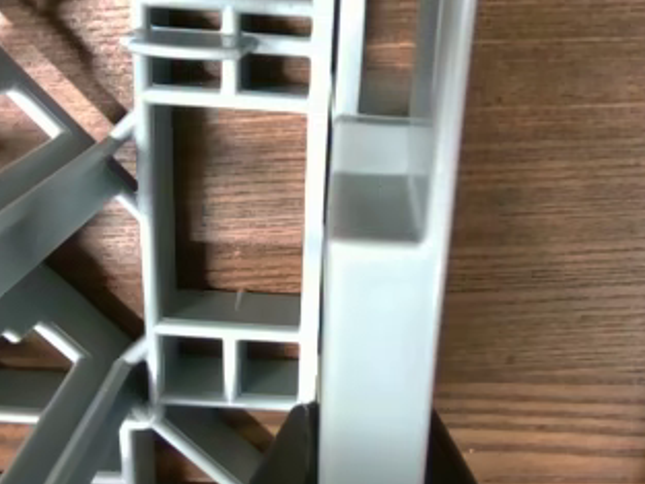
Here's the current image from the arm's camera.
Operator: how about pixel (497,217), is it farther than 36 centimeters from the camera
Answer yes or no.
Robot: no
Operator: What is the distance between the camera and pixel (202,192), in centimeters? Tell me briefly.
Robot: Pixel (202,192) lies at roughly 15.8 centimeters from the camera.
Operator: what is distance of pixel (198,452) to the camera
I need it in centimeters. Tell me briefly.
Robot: The depth of pixel (198,452) is 16.8 centimeters.
